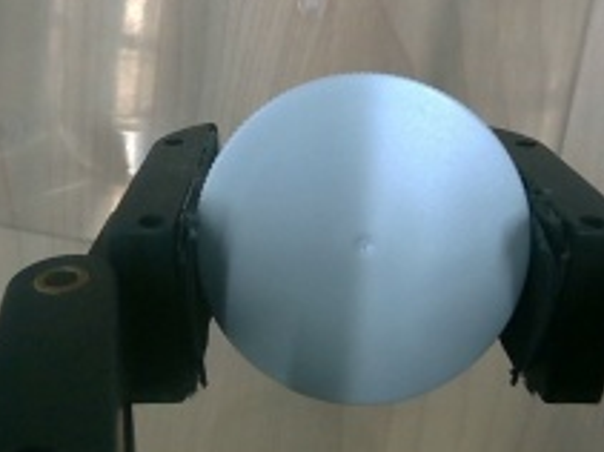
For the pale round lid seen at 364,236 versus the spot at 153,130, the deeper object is the spot at 153,130.
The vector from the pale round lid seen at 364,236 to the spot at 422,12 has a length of 0.090 meters.
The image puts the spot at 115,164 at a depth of 0.169 meters.
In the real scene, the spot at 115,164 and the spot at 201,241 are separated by 0.092 meters, point to point.
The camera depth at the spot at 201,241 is 0.087 meters.
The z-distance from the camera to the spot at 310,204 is 0.084 meters.
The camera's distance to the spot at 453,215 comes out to 0.085 meters.
